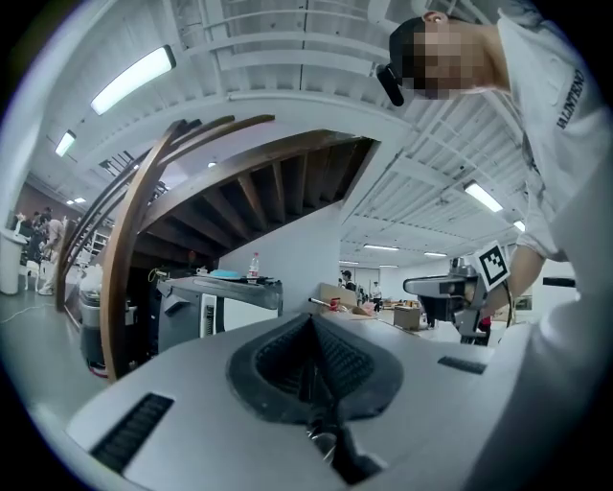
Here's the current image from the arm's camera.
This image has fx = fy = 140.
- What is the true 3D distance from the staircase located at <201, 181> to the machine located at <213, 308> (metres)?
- 0.807 metres.
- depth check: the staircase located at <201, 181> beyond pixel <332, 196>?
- No.
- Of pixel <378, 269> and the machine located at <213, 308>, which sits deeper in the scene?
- Pixel <378, 269>.
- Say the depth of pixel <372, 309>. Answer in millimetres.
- 4226 millimetres.
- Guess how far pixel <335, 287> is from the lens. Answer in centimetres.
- 202.0 centimetres.
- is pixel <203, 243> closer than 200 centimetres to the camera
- Yes.
